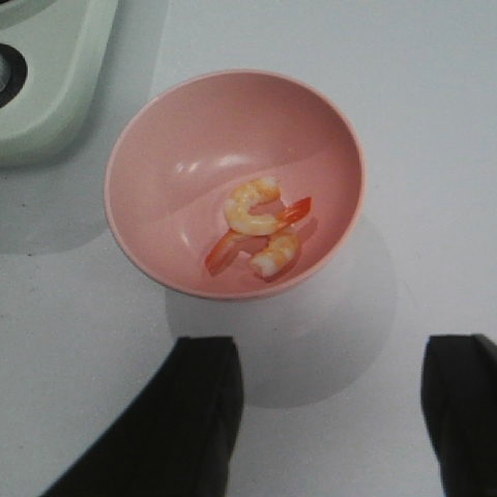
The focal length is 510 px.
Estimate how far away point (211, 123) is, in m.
0.307
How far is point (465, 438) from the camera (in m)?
0.084
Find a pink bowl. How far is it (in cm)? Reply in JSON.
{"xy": [223, 129], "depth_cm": 31.2}
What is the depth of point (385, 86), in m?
0.366
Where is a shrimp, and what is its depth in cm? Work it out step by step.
Position in the image: (268, 261)
Opposite edges: (257, 271), (295, 233)
Size in the image = sqrt((295 - 257)**2 + (271 - 233)**2) = 54 px
Physical size ~ 3.2 cm
Depth = focal length * physical size / size in the image = 510 * 3.2 / 54 = 30.2 cm
